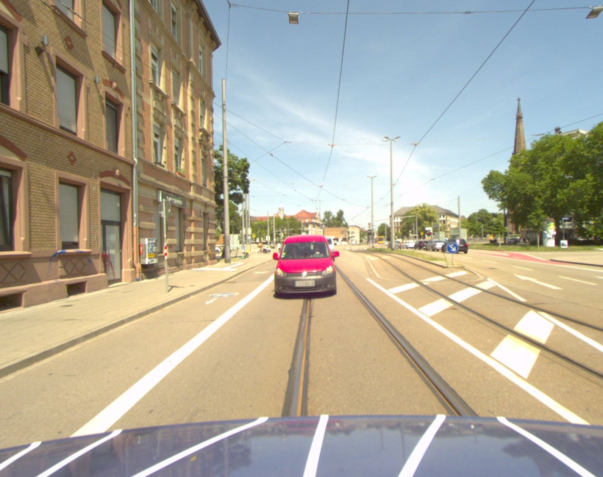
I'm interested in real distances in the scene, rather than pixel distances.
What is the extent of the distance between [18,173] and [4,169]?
13.7 inches

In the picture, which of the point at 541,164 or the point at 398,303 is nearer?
the point at 398,303

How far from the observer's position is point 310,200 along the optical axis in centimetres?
3312

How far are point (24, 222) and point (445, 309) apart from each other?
33.3ft

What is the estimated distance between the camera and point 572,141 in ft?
161

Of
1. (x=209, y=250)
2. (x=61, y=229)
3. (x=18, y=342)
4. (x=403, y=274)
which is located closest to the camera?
(x=18, y=342)

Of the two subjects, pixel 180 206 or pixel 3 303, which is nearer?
pixel 3 303

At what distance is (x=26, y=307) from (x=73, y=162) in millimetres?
4249

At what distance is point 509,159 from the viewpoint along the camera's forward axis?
7216 cm

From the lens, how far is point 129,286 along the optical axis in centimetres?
1324

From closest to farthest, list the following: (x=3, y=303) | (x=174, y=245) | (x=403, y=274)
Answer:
(x=3, y=303) → (x=403, y=274) → (x=174, y=245)

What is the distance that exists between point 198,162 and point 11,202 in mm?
12853

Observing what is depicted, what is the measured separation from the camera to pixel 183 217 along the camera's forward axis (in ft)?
62.1

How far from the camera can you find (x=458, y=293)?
9546 mm

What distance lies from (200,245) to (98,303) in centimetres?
1079

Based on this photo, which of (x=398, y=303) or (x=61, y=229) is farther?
(x=61, y=229)

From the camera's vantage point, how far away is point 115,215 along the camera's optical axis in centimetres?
1304

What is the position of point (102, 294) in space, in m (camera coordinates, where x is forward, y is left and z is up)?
(11.42, 6.27, -1.79)

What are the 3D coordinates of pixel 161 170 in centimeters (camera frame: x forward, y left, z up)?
(1603, 618, 304)

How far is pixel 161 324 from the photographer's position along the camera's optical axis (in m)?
7.74

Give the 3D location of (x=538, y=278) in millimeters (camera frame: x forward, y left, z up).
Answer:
(12852, -9319, -1560)

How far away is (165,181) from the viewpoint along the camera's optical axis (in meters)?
16.7

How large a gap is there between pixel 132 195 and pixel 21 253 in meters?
5.29
